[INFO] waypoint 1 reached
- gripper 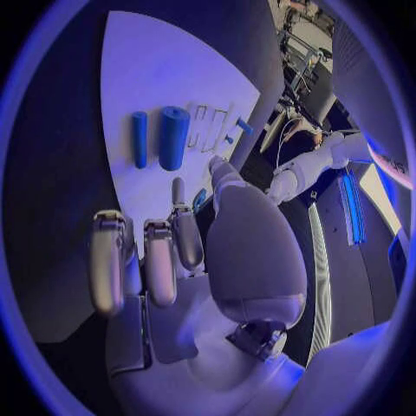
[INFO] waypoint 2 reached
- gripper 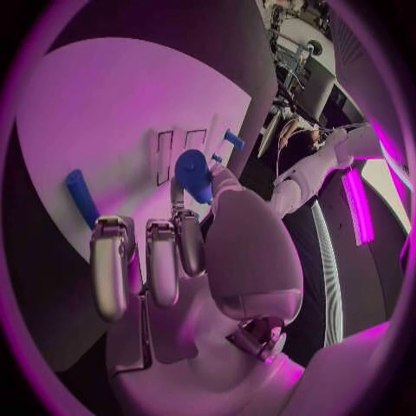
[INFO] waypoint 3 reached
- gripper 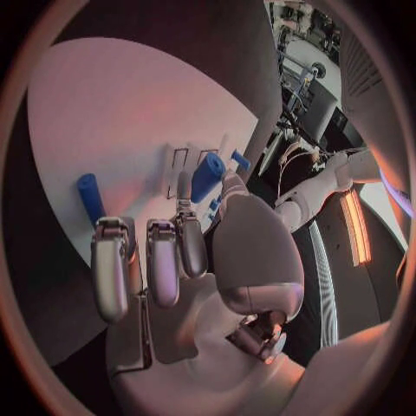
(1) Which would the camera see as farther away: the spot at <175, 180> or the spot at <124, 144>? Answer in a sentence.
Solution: Between the spot at <124, 144> and the spot at <175, 180>, the one that lies farther from the camera is the spot at <175, 180>.
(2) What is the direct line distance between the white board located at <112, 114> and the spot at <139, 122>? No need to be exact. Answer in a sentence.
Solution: The Euclidean distance from the white board located at <112, 114> to the spot at <139, 122> measures 23 mm.
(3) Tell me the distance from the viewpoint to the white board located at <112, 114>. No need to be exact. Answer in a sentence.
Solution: From where the picture was taken, the white board located at <112, 114> is about 56 mm away.
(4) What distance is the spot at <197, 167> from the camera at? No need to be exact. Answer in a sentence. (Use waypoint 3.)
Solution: The camera depth at the spot at <197, 167> is 143 mm.
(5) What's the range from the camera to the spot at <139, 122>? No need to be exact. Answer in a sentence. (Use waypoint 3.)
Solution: The camera is separated from the spot at <139, 122> by 76 mm.
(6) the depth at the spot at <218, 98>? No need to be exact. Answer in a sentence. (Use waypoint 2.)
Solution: From where the picture was taken, the spot at <218, 98> is about 154 mm away.
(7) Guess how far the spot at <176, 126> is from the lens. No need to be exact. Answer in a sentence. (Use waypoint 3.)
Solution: The spot at <176, 126> has a depth from the camera of 107 mm.
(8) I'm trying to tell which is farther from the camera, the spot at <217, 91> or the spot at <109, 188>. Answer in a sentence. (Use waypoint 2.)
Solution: Of the spot at <217, 91> and the spot at <109, 188>, the camera is farther from the spot at <217, 91>.
